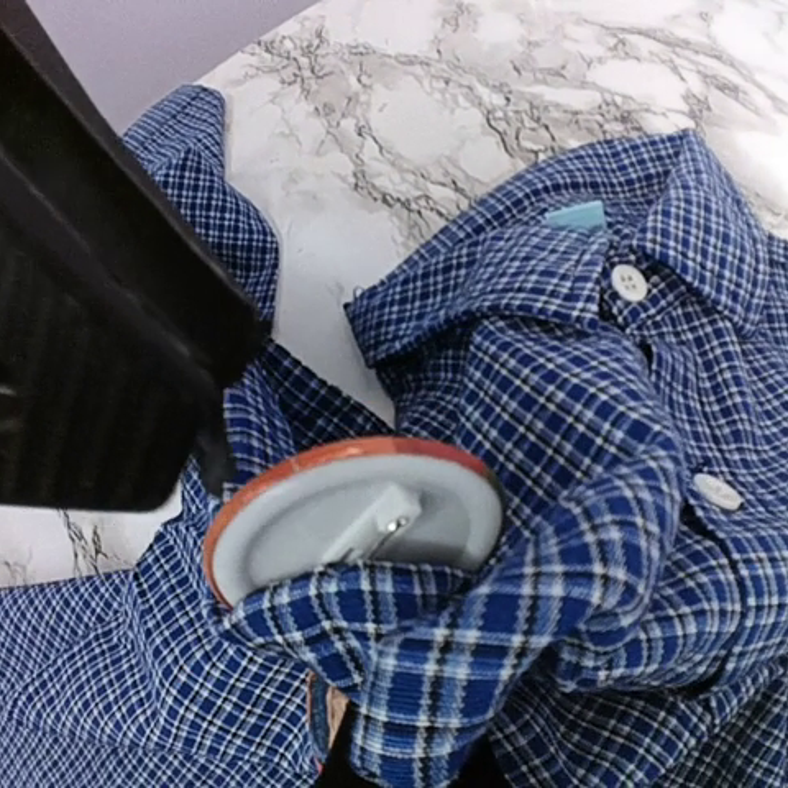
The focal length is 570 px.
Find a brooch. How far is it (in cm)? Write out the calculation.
Pixel: (355, 517)
Endpoints: (206, 535), (498, 492)
Size in pixels = √((498 - 206)² + (535 - 492)²) = 295 px
Physical size ≈ 3.8 cm
Depth = focal length · physical size / size in pixels = 570 · 3.8 / 295 = 7.3 cm
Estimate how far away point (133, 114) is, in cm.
39.9
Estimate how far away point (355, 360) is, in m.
0.225
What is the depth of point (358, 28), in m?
0.339
